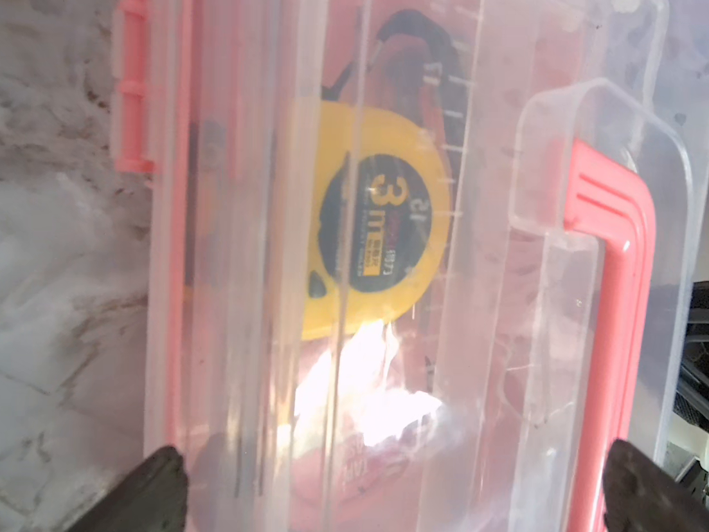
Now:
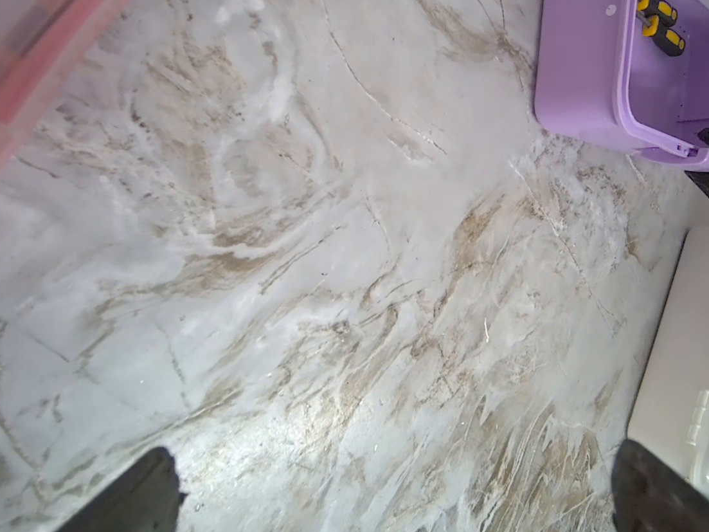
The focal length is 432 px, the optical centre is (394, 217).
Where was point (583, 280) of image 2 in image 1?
hidden
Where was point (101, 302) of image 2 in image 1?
[81, 323]
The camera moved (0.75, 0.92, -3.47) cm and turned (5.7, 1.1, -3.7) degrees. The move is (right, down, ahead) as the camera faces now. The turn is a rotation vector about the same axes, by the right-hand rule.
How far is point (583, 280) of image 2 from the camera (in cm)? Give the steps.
In image 1: hidden, so can't triangulate
Depth ≈ 38.8 cm
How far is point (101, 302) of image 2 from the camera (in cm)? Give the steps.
In image 1: (81, 323)
Lens distortion: small, but non-square pixels can throw off triangulation
Depth ≈ 17.9 cm
